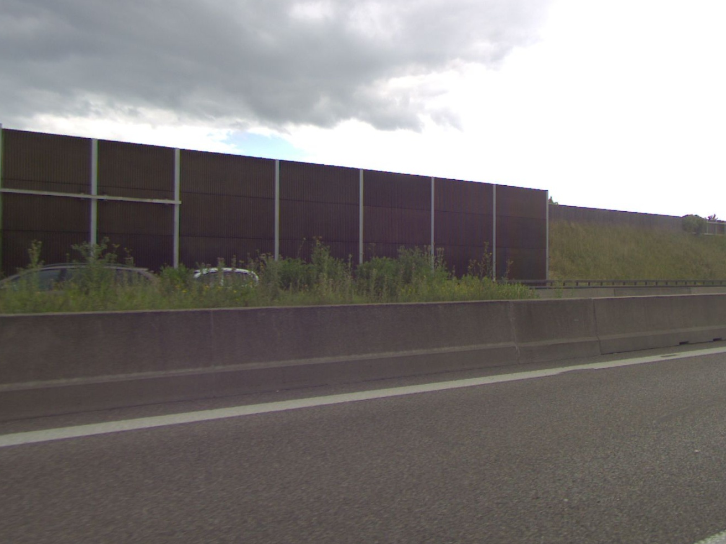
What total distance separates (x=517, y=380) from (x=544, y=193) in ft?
110

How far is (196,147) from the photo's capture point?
86.0ft

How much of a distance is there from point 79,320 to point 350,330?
297 cm

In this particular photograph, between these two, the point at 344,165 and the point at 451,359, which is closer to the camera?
the point at 451,359

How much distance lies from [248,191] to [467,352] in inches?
856

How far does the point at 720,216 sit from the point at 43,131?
249 ft

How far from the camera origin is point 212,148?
26492mm

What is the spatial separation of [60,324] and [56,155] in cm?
2137

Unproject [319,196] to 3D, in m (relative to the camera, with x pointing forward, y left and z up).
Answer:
(29.47, 2.39, 3.95)

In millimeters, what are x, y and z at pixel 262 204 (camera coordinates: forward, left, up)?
(27811, 5124, 3319)

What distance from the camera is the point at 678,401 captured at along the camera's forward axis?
5.99 meters

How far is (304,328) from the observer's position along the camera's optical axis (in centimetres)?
652

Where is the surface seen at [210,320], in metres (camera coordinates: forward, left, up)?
(5.98, 1.66, -0.51)

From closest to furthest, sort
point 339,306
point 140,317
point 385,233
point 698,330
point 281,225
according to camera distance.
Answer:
1. point 140,317
2. point 339,306
3. point 698,330
4. point 281,225
5. point 385,233

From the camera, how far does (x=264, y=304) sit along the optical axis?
6783 millimetres

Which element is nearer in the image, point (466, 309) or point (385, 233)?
point (466, 309)

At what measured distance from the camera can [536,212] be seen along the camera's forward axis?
3774 centimetres

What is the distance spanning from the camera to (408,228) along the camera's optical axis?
106 feet

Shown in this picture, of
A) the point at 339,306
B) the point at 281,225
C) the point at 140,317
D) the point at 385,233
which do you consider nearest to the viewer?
the point at 140,317

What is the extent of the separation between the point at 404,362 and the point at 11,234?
14.4 m

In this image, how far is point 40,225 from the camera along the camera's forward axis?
16548mm

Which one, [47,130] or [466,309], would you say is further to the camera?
[47,130]

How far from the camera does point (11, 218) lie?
16206 mm
